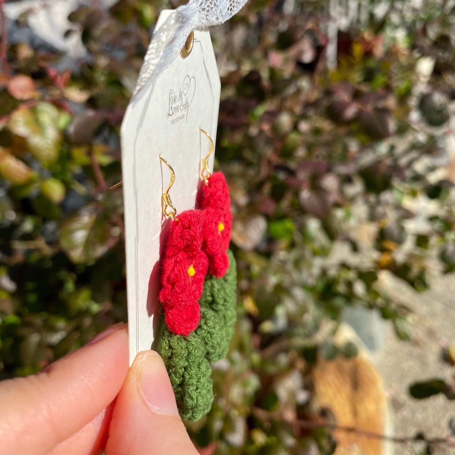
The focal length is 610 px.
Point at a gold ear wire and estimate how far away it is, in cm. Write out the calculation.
Location: (166, 193)
Edge pixels: (160, 155), (170, 217)
Apparent span = √((170 - 160)² + (217 - 155)²) = 63 px
Real span ≈ 1.7 cm
Depth = focal length · real span / apparent span = 610 · 1.7 / 63 = 16.5 cm
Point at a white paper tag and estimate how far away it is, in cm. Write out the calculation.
Location: (151, 177)
Edge pixels: (132, 360), (195, 32)
Apparent span = √((195 - 132)² + (360 - 32)²) = 334 px
Real span ≈ 8.7 cm
Depth = focal length · real span / apparent span = 610 · 8.7 / 334 = 15.9 cm
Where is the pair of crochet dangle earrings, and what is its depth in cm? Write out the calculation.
Location: (198, 293)
Edge pixels: (189, 418), (205, 132)
Apparent span = √((205 - 189)² + (418 - 132)²) = 286 px
Real span ≈ 8.3 cm
Depth = focal length · real span / apparent span = 610 · 8.3 / 286 = 17.7 cm
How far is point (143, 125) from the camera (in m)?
0.143
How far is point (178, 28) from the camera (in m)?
0.146
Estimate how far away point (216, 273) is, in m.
0.190
